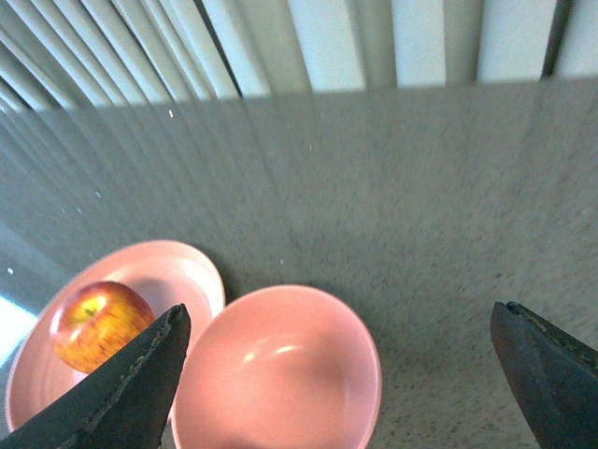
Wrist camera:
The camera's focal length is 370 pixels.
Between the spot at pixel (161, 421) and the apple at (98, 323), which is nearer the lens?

The spot at pixel (161, 421), it seems.

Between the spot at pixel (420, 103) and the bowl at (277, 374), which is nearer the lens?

The bowl at (277, 374), it seems.

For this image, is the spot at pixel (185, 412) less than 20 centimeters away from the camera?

no

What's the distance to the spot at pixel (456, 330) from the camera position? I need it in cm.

Roughly 28.4 centimeters.

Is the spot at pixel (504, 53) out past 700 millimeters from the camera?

no

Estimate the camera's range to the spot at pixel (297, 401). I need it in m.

0.275 meters from the camera.

